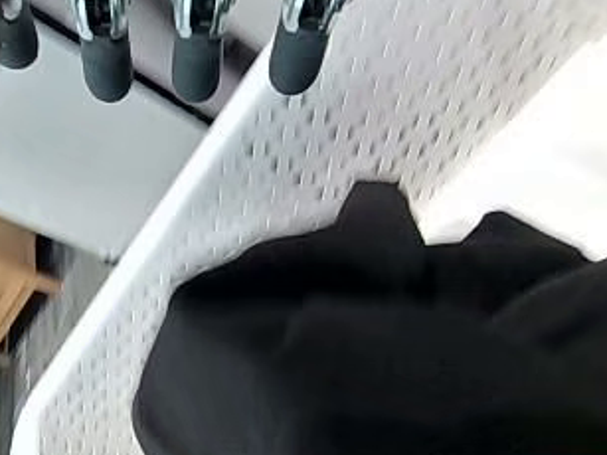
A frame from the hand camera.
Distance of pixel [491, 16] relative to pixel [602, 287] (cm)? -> 17.5 centimetres.
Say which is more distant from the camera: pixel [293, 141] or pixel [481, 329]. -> Pixel [293, 141].
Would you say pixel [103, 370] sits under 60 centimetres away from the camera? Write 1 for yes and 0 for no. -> 1
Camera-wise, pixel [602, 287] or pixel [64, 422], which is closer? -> Pixel [602, 287].
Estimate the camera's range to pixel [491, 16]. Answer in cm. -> 30.6 centimetres.
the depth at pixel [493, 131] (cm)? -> 34.2 centimetres.
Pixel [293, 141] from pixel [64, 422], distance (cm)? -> 19.5 centimetres.
